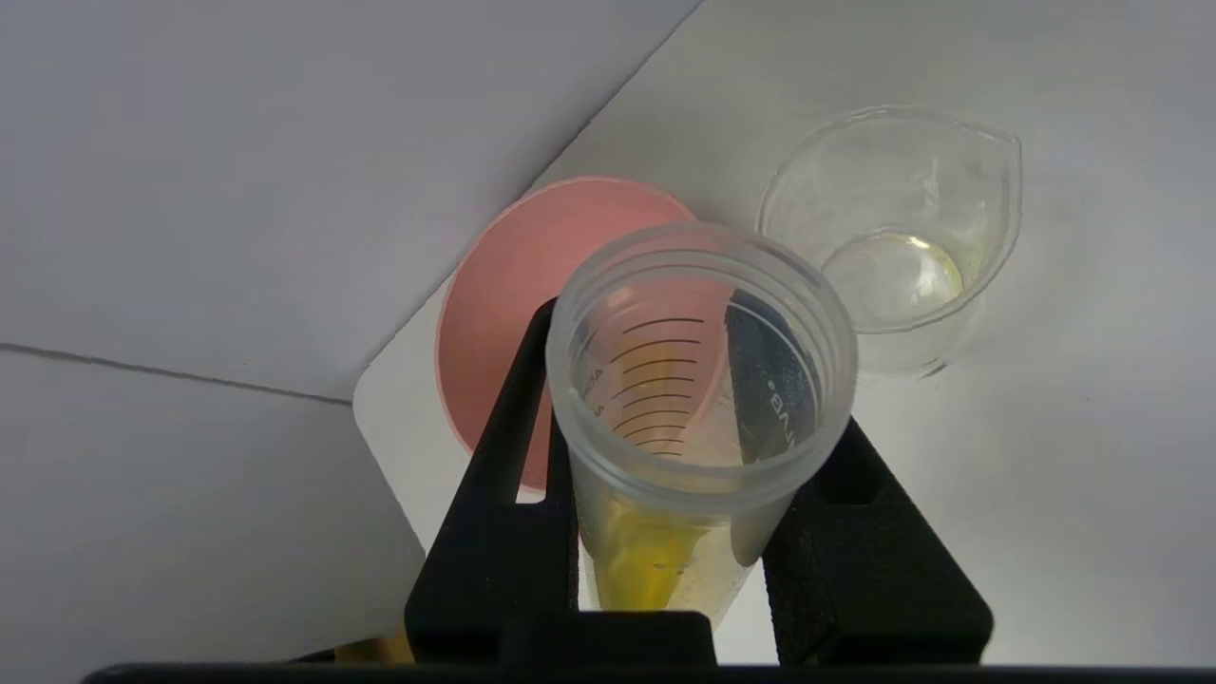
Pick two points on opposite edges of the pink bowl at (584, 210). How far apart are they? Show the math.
Real span ≈ 13.5 cm
Opposite edges: (438, 382), (631, 181)
Span in the image = sqrt((631 - 438)^2 + (382 - 181)^2) = 279 px
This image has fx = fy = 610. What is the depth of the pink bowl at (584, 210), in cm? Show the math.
Distance from the camera = focal length * real span / span in the image = 610 * 13.5 / 279 = 29.5 cm
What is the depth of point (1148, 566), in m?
0.24
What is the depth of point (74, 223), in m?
0.26
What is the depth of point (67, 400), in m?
0.31
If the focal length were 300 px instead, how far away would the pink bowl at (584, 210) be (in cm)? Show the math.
Distance from the camera = focal length * real span / span in the image = 300 * 13.5 / 279 = 14.5 cm
